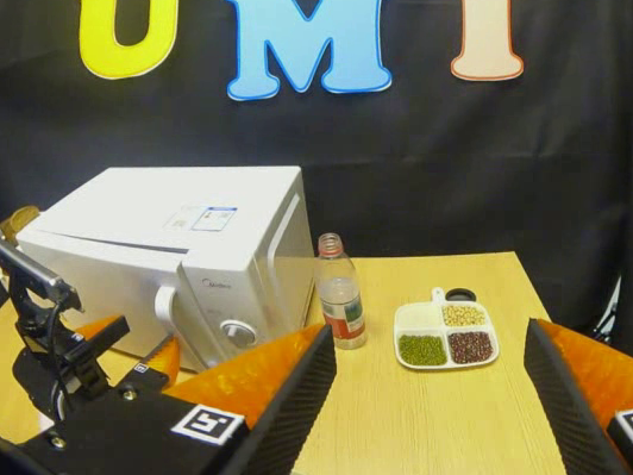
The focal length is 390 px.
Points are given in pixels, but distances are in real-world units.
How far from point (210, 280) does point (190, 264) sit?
0.088 feet

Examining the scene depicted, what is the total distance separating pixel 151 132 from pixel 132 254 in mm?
523

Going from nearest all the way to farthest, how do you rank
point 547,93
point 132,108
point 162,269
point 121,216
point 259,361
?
point 259,361 < point 162,269 < point 121,216 < point 547,93 < point 132,108

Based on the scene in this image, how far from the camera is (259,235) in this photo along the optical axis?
444mm

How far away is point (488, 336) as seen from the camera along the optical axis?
51.9cm

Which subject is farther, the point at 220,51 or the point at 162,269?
the point at 220,51

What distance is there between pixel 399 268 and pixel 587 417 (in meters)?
0.670

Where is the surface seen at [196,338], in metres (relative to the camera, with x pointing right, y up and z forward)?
(-0.158, -0.147, 0.458)

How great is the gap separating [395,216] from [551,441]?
0.610 metres

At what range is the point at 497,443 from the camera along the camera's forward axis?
370 mm

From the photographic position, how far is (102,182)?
2.143ft

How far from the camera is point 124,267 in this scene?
1.360ft

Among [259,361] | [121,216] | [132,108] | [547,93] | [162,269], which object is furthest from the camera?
[132,108]

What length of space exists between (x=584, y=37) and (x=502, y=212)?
0.492 m

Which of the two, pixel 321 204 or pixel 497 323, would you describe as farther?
pixel 321 204

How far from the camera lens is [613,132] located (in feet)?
2.048

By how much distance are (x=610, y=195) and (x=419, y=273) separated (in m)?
0.509

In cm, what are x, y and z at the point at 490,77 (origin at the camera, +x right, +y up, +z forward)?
(34.4, 36.6, 65.3)

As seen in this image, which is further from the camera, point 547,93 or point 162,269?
point 547,93

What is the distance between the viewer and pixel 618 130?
618 millimetres

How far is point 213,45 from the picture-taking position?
0.710 metres

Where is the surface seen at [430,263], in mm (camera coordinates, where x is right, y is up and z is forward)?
(221, -62, 734)

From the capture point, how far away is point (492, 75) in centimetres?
65.0
